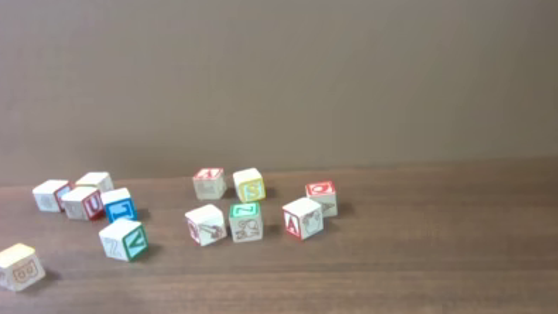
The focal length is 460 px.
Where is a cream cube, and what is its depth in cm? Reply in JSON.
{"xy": [14, 263], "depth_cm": 41.9}
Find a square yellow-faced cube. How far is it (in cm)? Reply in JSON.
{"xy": [249, 181], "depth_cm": 54.5}
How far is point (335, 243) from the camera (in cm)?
46.3
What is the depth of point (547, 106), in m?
0.592
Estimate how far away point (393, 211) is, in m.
0.515
